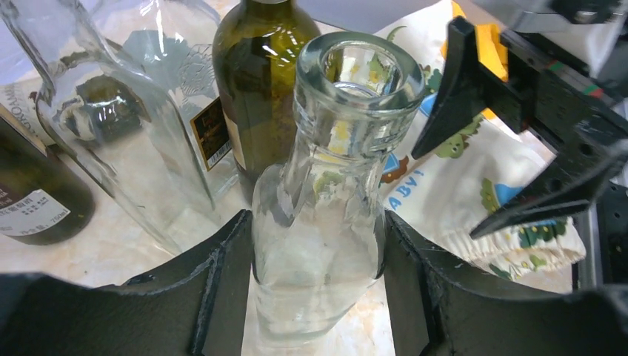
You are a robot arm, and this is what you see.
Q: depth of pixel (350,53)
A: 96 millimeters
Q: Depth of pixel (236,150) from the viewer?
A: 260 millimeters
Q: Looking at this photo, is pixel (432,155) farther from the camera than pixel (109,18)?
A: yes
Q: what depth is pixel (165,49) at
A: 188 millimeters
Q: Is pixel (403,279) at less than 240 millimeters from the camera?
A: yes
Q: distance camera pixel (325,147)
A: 94 millimeters
